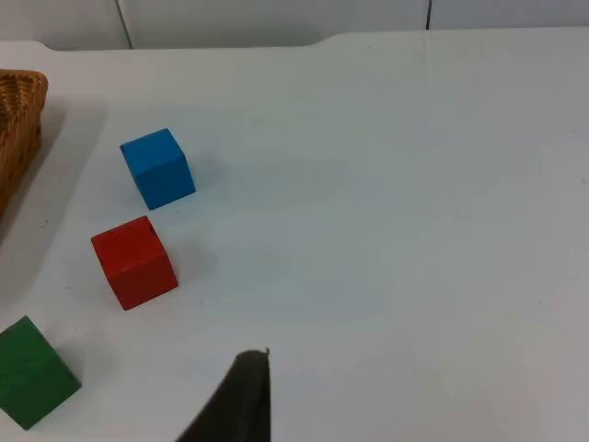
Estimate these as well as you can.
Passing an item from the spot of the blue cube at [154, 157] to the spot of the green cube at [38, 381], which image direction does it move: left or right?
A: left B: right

A

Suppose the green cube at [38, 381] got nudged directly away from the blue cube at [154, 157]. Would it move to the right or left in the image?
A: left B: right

A

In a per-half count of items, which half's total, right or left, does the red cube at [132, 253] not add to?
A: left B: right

B

